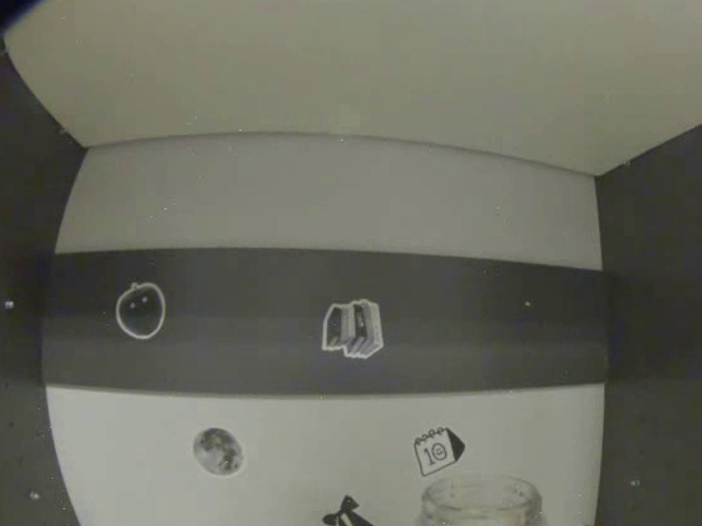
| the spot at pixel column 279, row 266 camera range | 0.303 metres |
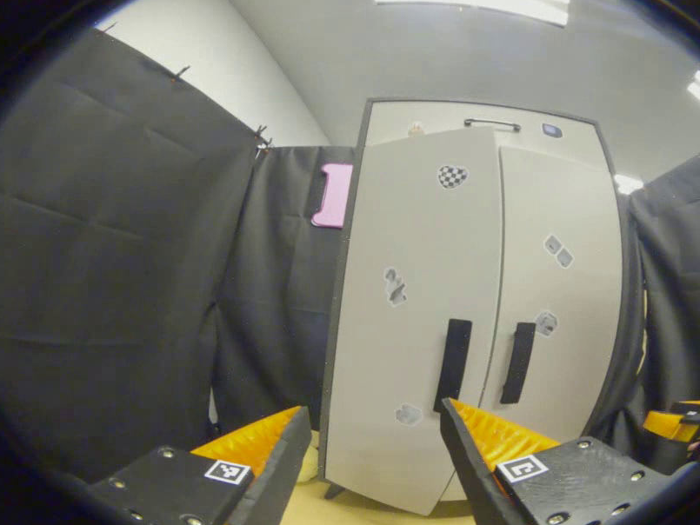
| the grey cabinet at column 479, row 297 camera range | 0.380 metres |
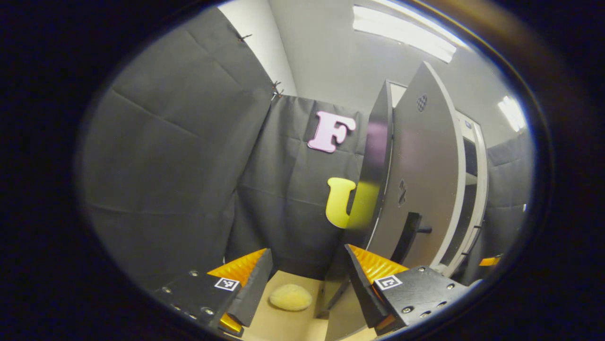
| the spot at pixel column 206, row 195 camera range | 0.606 metres |
